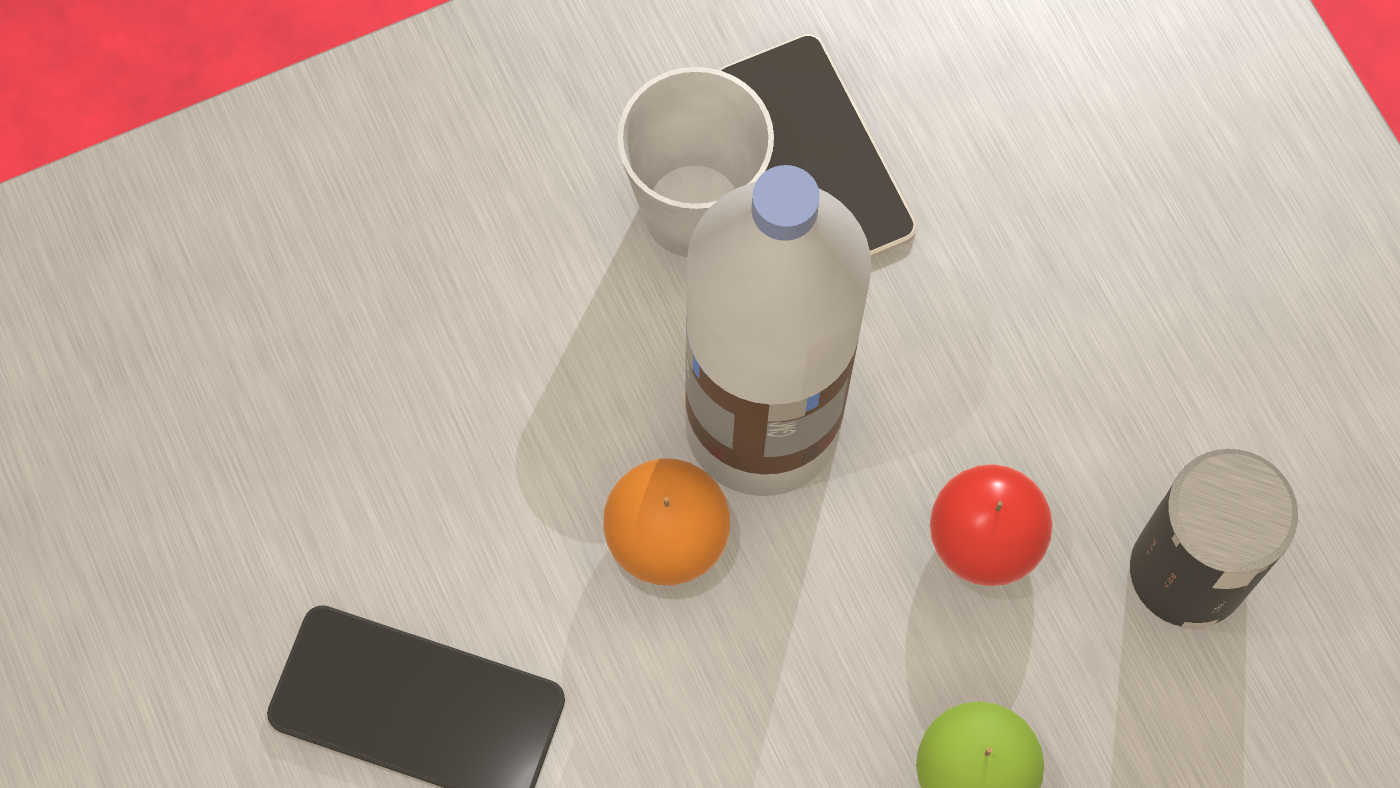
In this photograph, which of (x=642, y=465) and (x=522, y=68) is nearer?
(x=642, y=465)

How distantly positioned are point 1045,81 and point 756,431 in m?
0.333

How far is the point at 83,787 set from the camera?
4.306 feet

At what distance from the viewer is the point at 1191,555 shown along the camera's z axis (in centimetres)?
124.0

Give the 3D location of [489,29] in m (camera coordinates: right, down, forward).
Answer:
(-0.126, -0.219, 1.467)

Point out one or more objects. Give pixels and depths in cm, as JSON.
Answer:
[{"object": "can", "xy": [1213, 537], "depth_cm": 123.8}, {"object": "bottle", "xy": [772, 331], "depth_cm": 114.4}]

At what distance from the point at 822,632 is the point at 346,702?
262mm

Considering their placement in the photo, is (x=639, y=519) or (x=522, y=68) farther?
(x=522, y=68)

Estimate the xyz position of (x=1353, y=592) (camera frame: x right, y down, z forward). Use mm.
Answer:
(362, 110, 1355)

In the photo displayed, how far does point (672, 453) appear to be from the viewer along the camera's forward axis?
4.524 ft

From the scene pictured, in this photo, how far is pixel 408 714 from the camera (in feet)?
4.328

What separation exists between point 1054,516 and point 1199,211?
209mm

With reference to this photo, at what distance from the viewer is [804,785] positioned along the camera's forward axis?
1316 mm

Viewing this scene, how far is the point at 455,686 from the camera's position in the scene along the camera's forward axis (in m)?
1.324

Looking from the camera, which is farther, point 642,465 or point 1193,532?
point 642,465

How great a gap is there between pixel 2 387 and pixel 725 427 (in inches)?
16.69

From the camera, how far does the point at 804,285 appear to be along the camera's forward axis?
112.8cm

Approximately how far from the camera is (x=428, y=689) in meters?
1.324
